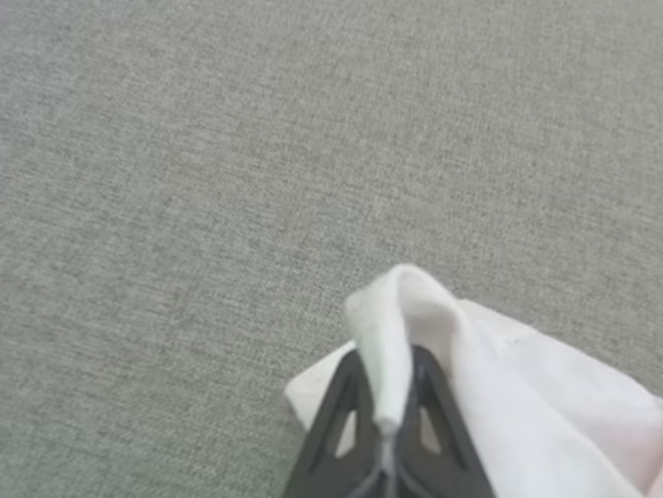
Query: Range to point (47, 480)? No need to be exact.
Result: 13 cm
Query: Point (47, 480) to point (145, 233), how far? No need to be exact.
Result: 6 cm
Query: i need the depth for point (36, 156)
No need to be exact.
Result: 18 cm
Query: Is point (157, 233) more in the foreground than point (334, 22)? Write 1 for yes and 0 for no.
Result: 1
Query: How far off is point (145, 233) from whoever took this picture? No need to be exact.
Result: 16 cm
